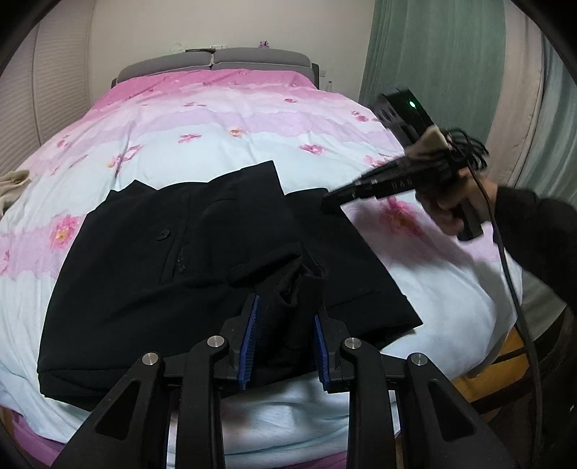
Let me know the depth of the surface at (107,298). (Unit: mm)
134 millimetres
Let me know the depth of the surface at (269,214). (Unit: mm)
190 millimetres
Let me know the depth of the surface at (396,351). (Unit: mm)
155 millimetres
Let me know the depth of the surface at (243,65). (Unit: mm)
1386 millimetres
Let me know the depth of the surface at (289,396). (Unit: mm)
130 millimetres
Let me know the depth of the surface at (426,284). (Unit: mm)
222 millimetres
